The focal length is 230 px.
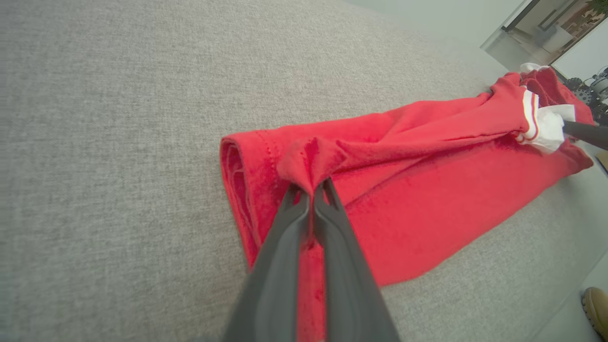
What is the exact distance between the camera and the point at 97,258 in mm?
88

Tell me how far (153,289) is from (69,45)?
0.151 m

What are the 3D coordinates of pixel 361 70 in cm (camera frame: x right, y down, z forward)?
(5.5, -9.0, 22.4)

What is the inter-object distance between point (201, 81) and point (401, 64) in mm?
221

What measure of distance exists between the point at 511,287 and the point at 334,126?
0.606 ft

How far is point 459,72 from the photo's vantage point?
1.061 ft

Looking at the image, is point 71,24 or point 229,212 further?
point 71,24

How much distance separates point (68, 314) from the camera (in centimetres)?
7.7

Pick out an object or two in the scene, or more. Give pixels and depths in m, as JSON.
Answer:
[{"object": "garment", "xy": [427, 190], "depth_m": 0.174}]

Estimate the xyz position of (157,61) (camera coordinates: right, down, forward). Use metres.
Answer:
(-0.094, -0.065, 0.144)

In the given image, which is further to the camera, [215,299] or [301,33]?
[301,33]

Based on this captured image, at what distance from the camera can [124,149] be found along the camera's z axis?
0.110 metres

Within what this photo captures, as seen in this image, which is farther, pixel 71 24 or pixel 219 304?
pixel 71 24

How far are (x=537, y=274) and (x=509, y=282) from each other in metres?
0.048

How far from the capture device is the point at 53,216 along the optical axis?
0.289ft

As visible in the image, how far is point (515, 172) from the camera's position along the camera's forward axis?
0.754 feet

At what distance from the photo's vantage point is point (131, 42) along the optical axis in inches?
5.73

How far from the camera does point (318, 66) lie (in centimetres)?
20.2
